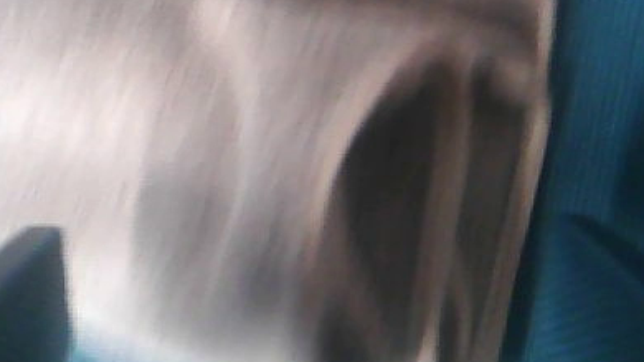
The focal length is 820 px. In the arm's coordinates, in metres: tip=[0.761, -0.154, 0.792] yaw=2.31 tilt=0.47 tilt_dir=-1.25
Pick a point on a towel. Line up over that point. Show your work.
Towel: at (184, 114)
Spot straight below the gripper: (298, 282)
Error right in the image ~ -0.020 m
Error up in the image ~ 0.022 m
Image right, in the arm's axes = (cos(yaw), sin(yaw)) = (cos(2.31), sin(2.31)) = (-0.674, 0.739)
Image up, in the arm's axes = (-sin(yaw), cos(yaw)) = (-0.739, -0.674)
Move = error right * image right + error up * image up = -0.020 * (-0.674, 0.739) + 0.022 * (-0.739, -0.674) = (-0.003, -0.030) m
Target = tip + move = (0.761, -0.154) + (-0.003, -0.030) = (0.758, -0.184) m
Distance to move = sqrt((-0.003)**2 + (-0.030)**2) = 0.030 m
Lined up before the move (within 0.02 m)? 0.030 >= 0.02, so no
